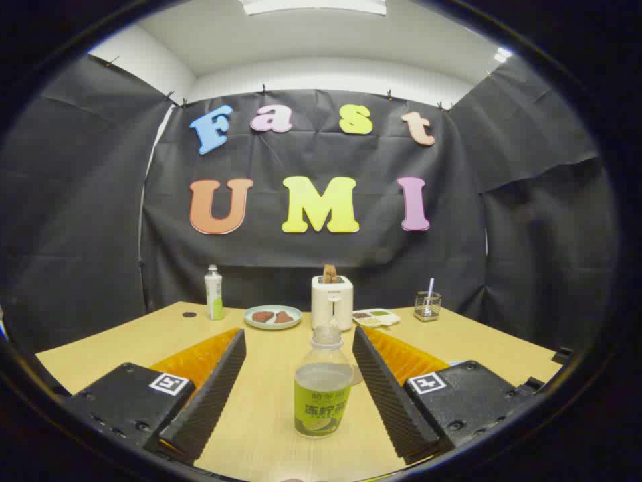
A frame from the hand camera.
which of the bottle at (322, 391) and the spot at pixel (354, 389) does the camera see from farther away
Tell me briefly. Answer: The spot at pixel (354, 389), I'd say.
Tell me how far into the scene the spot at pixel (348, 185) sits, measured from the camera. [cm] Tell me briefly. Answer: Looks like 88.0 cm.
Need depth of the spot at pixel (132, 331) from the camera. [cm] Tell me briefly. Answer: About 35.7 cm from the camera.
Give me the direct distance from the bottle at (322, 391) to the spot at pixel (354, 389). [cm] Tell me briefly. Answer: Just about 19.9 cm.
For this image, determine the depth of the spot at pixel (345, 110). [cm] Tell me briefly. Answer: Roughly 88.5 cm from the viewpoint.
